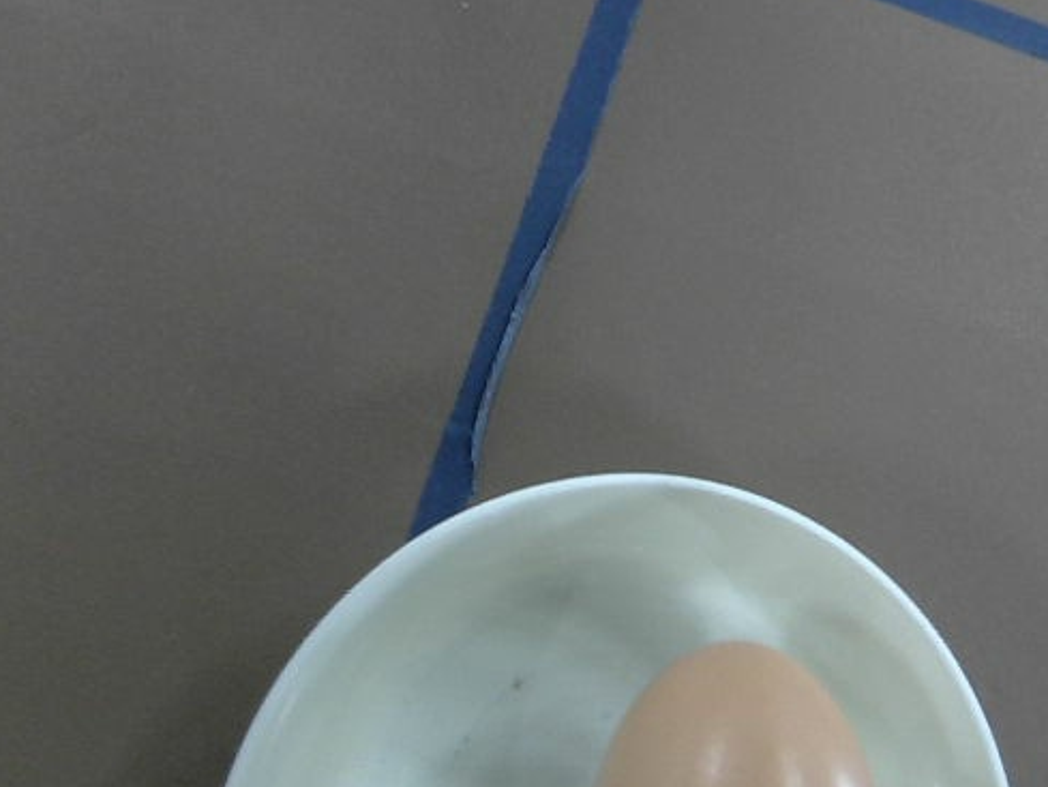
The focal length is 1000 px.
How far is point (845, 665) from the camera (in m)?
0.190
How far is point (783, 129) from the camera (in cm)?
23.5
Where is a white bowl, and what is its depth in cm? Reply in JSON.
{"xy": [453, 700], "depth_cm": 18.4}
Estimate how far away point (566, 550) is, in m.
0.185
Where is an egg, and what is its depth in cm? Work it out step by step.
Pixel: (734, 747)
Edge pixels: (611, 739), (858, 739)
Size in the image = 858 − 611 = 247 px
Real size ≈ 4.1 cm
Distance = focal length × real size ÷ size in the image = 1000 × 4.1 ÷ 247 = 16.6 cm
